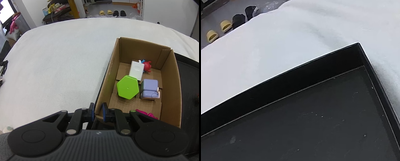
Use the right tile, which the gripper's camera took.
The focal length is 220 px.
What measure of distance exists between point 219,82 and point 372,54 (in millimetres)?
266

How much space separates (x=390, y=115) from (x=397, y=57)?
0.095 meters

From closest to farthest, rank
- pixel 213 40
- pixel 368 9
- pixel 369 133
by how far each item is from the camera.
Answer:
pixel 369 133
pixel 368 9
pixel 213 40

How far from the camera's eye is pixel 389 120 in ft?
0.616

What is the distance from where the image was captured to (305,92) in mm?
261

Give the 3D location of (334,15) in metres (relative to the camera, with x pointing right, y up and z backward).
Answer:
(0.052, 0.110, -0.360)

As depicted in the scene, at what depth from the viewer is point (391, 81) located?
8.67 inches

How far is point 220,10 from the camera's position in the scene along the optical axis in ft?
7.873

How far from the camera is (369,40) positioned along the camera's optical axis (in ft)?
0.915

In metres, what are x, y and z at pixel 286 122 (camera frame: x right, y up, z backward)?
(-0.016, -0.046, -0.243)

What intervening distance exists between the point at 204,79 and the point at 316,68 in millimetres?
277

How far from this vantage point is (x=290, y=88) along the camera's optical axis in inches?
10.29

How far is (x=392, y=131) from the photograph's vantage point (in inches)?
7.17

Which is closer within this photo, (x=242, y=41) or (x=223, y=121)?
(x=223, y=121)

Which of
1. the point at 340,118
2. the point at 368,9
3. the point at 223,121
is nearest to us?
the point at 340,118

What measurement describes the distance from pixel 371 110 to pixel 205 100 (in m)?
0.285

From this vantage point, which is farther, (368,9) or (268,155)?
(368,9)

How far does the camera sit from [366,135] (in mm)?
192

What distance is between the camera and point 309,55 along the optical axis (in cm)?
32.0

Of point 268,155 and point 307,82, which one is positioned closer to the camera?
point 268,155

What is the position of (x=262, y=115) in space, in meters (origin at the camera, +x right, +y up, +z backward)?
(-0.046, -0.041, -0.268)

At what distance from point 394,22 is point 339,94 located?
0.452ft

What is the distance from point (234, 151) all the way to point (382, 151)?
0.170 metres
